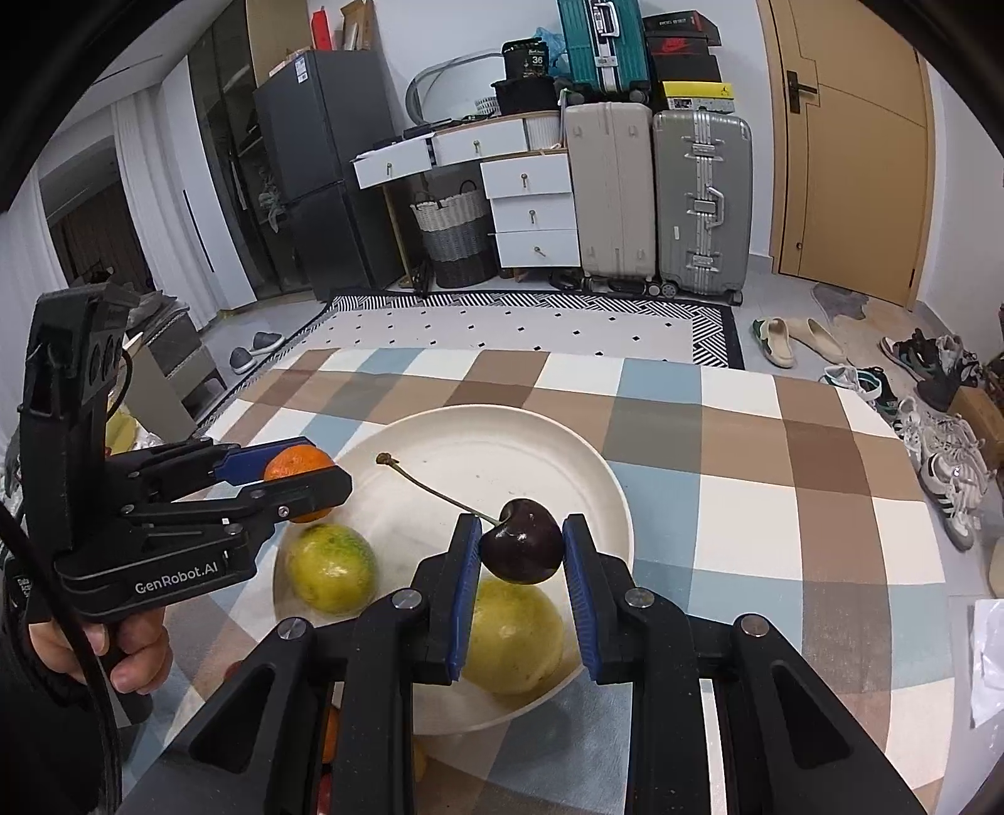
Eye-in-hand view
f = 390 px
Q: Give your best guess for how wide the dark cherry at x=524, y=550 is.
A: 2.3 centimeters
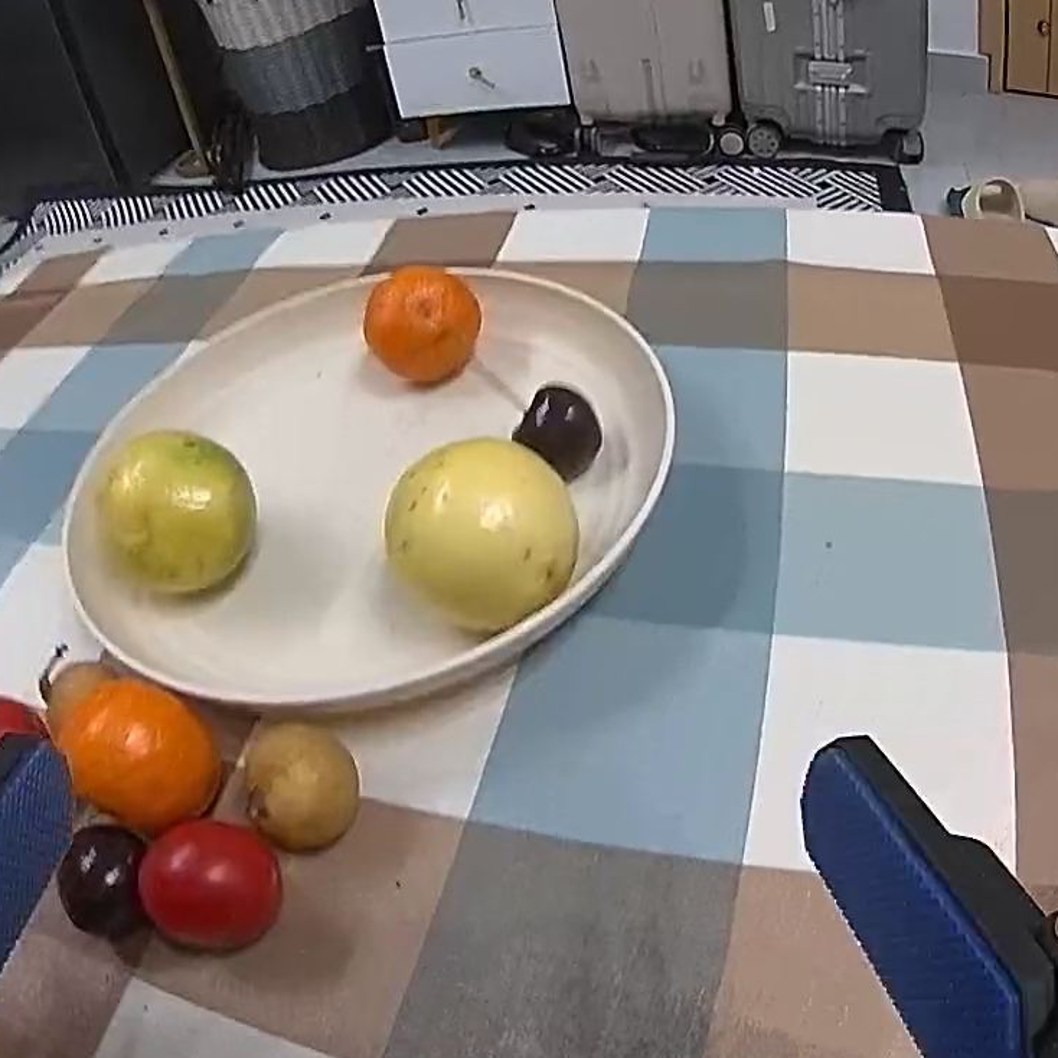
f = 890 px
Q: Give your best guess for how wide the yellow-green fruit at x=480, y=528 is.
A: 4.6 centimeters
